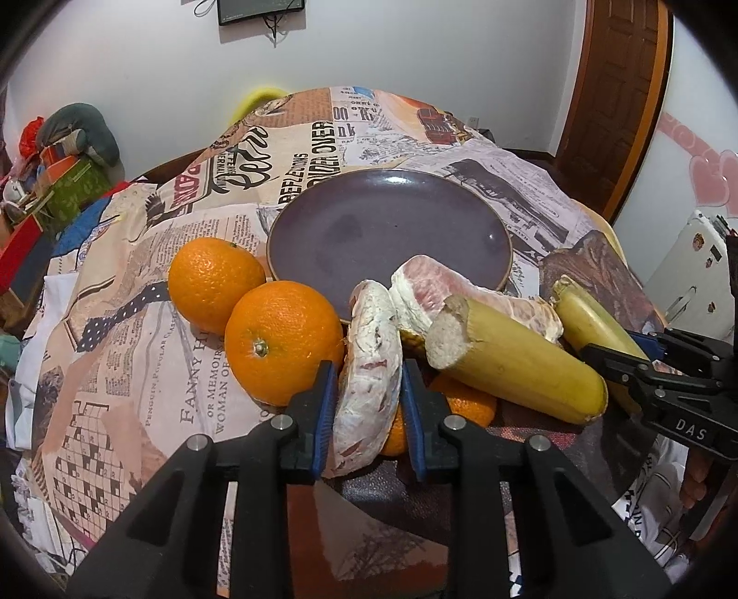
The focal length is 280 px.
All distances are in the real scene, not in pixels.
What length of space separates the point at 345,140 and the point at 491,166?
25.6 cm

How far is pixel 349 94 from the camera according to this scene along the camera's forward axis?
0.551 metres

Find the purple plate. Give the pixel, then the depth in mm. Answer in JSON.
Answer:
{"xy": [323, 221], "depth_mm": 237}

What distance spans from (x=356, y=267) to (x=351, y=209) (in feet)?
0.237

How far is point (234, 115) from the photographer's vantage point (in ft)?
3.630

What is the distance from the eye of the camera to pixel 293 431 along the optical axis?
73 millimetres

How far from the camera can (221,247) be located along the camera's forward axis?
14.9 centimetres

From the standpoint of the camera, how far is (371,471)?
11.6cm

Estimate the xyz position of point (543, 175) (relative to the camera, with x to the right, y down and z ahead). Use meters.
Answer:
(0.283, -0.199, 0.368)

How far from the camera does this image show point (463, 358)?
9.9 centimetres

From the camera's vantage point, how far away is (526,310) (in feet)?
0.501

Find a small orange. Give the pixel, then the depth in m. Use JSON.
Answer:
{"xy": [466, 406], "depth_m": 0.115}

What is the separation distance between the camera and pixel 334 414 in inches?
3.83

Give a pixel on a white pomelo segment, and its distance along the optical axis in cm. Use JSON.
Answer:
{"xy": [369, 369], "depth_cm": 10.2}

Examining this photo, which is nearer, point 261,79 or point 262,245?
point 262,245

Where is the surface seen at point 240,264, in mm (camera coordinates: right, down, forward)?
(-74, -19, 149)

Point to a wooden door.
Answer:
(614, 92)

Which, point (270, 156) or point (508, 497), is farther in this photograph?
point (270, 156)

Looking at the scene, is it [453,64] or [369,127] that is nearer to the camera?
[369,127]

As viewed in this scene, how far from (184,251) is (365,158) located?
0.317 meters

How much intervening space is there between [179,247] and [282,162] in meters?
0.240
